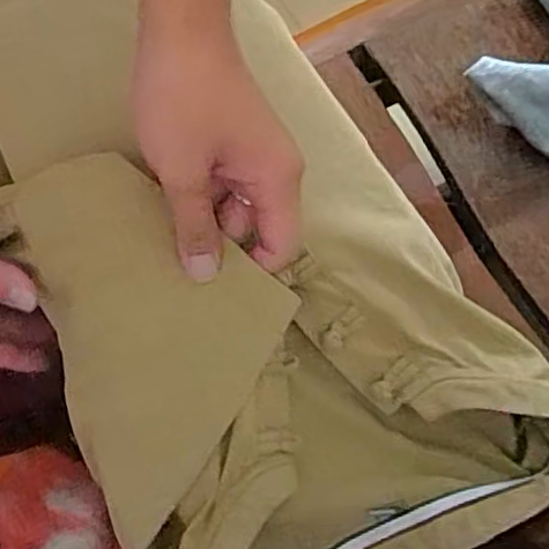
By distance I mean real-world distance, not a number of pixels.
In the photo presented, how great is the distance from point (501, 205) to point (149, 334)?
45.5 centimetres

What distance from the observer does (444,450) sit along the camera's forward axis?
16.36 inches

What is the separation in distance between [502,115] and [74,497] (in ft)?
1.683

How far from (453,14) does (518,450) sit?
50.6 cm

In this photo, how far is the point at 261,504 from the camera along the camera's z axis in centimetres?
38.5

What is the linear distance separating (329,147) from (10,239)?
0.196 m

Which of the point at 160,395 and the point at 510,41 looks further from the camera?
the point at 510,41

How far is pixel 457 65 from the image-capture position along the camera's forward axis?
73.6 cm

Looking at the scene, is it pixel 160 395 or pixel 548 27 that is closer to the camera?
pixel 160 395

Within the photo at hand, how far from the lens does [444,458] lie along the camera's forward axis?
415mm

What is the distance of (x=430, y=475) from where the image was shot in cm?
41.1

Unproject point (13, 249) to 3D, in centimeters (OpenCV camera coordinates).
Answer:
(-14.7, -1.4, 38.4)

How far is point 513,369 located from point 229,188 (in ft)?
0.606

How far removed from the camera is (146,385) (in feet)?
1.294

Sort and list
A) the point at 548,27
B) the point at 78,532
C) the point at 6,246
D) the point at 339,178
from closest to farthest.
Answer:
the point at 6,246 → the point at 339,178 → the point at 78,532 → the point at 548,27

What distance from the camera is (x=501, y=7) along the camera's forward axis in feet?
2.484

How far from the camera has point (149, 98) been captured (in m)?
0.332

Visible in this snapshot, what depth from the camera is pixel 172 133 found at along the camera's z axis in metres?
0.331

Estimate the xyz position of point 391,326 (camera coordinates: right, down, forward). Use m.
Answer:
(0.065, 0.028, 0.412)

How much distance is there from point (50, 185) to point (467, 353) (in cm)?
25.0

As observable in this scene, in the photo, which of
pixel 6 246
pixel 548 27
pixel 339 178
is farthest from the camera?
pixel 548 27

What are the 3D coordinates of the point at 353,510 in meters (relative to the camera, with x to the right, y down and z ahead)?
(0.042, 0.128, 0.408)

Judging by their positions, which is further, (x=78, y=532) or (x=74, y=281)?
(x=78, y=532)
